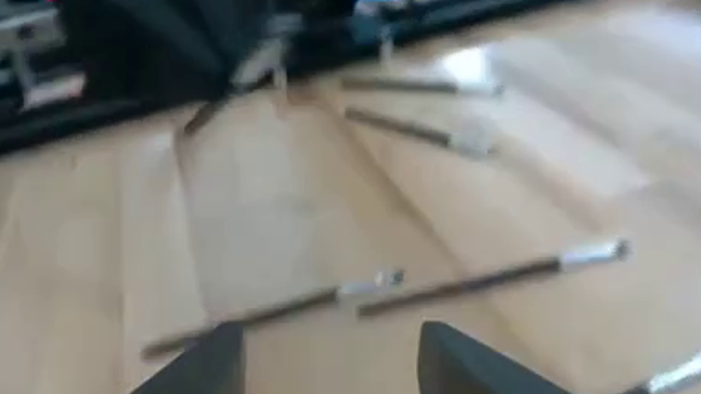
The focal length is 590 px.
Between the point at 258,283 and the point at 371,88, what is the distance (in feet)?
0.85

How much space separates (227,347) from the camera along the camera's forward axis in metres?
0.09

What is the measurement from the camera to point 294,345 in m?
0.28

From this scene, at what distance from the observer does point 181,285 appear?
33.5cm

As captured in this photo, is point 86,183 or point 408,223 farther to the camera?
point 86,183

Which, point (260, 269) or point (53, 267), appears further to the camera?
point (53, 267)

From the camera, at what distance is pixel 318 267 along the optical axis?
0.33 m

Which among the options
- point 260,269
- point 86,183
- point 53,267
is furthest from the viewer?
point 86,183

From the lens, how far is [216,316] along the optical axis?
0.31 metres

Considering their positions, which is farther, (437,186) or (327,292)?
(437,186)

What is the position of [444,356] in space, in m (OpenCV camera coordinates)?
(0.014, 0.025, 0.093)

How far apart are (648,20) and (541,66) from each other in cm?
12.6

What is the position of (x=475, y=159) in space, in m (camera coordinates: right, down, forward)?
(0.082, -0.024, 0.411)

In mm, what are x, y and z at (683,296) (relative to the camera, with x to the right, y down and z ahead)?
(151, 46, 286)

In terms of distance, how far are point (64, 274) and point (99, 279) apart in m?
0.03

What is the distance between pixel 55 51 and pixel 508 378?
0.20 meters

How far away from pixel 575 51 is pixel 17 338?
484 mm

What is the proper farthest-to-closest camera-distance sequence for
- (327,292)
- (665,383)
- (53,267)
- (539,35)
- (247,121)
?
(539,35) → (247,121) → (53,267) → (327,292) → (665,383)

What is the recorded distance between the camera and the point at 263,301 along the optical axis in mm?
315

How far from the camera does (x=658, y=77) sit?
477mm

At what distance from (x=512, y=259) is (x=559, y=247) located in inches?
1.05

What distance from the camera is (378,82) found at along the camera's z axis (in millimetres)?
540

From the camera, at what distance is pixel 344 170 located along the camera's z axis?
0.42 metres
